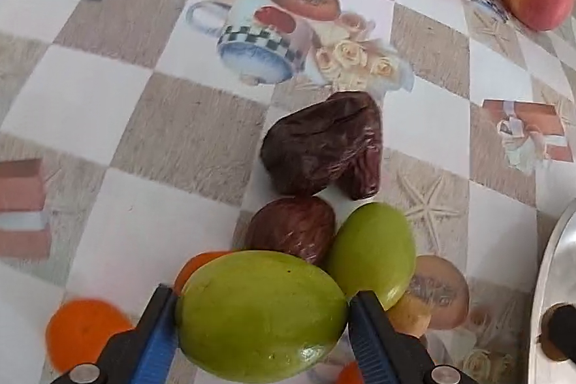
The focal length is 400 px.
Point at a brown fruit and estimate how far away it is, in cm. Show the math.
Position in the image: (291, 225)
Edges: (254, 216), (333, 235)
Size in pixels = √((333 - 254)² + (235 - 216)²) = 81 px
Physical size ≈ 3.4 cm
Distance = focal length · physical size / size in pixels = 400 · 3.4 / 81 = 16.8 cm
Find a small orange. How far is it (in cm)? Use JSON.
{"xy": [81, 328], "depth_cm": 12.6}
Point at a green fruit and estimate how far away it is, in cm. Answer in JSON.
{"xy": [258, 317], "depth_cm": 9.8}
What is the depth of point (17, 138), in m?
0.171
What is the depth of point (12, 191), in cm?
16.1
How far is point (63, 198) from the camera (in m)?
0.166
